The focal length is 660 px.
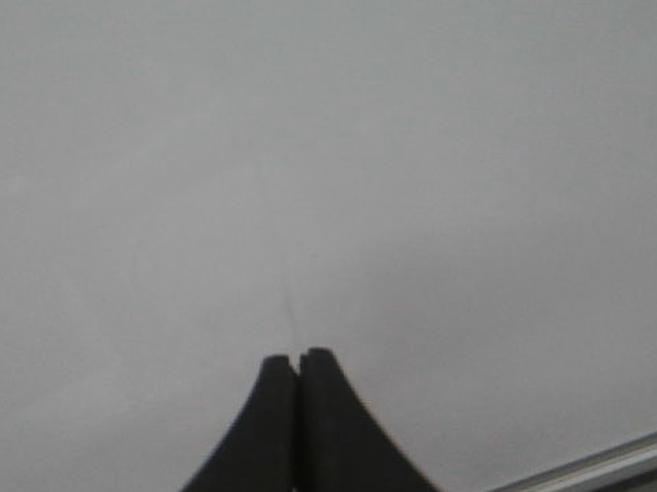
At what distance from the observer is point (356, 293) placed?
0.853 ft

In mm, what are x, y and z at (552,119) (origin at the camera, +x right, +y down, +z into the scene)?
(81, -46, 244)

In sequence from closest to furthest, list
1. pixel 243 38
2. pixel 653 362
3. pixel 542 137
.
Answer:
pixel 243 38 → pixel 542 137 → pixel 653 362

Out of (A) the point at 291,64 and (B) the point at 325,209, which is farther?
(B) the point at 325,209

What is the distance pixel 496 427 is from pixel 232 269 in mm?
136

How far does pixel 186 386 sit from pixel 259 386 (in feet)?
0.589

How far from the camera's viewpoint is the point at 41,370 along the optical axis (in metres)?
0.262

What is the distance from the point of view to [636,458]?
0.303 m

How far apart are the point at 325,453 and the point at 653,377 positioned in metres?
0.251

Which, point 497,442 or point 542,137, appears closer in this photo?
point 542,137

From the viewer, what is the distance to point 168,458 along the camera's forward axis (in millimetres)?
286

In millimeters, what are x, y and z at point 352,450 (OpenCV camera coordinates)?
(3, 25, 83)

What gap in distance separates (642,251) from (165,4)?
0.656 feet

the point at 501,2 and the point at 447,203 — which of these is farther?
the point at 447,203

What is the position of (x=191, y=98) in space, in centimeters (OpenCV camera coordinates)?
(-4.7, -5.1, 22.7)

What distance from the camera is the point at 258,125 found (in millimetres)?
233

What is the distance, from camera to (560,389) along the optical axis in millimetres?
288

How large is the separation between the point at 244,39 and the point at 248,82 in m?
0.014

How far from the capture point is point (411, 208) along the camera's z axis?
0.251m

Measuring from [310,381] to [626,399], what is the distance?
0.777ft

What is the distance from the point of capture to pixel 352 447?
8.3 centimetres

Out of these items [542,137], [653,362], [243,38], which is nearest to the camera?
[243,38]

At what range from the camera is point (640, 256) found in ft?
0.874
